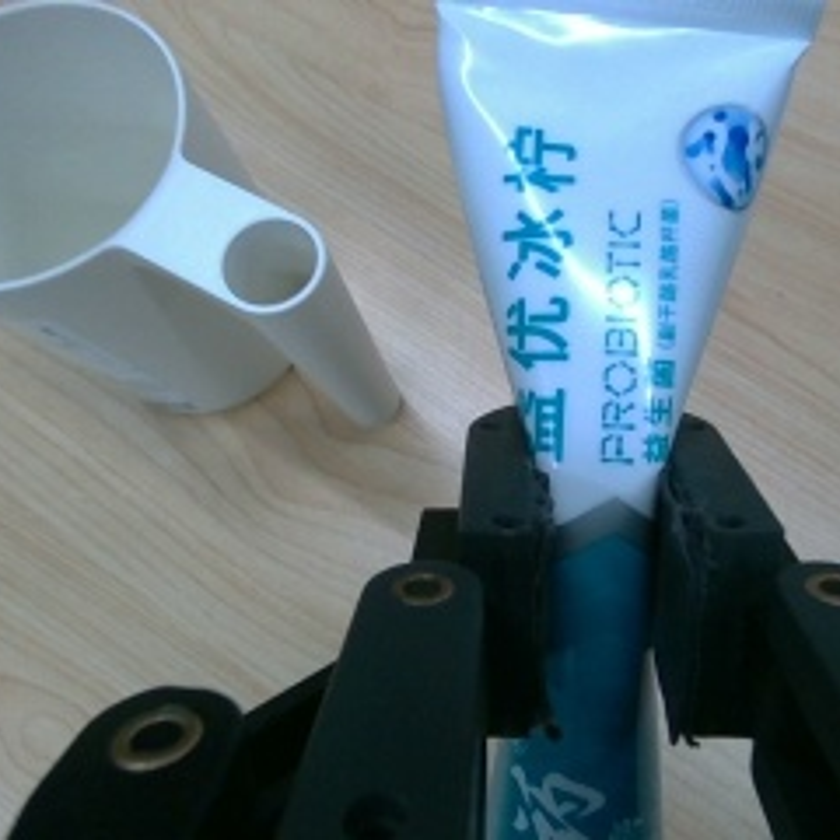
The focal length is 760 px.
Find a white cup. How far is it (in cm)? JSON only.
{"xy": [61, 201], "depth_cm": 21.5}
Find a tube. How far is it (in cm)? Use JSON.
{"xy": [610, 96], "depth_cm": 7.9}
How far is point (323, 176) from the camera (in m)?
0.272
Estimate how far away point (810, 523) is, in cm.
22.7
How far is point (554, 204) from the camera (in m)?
0.081
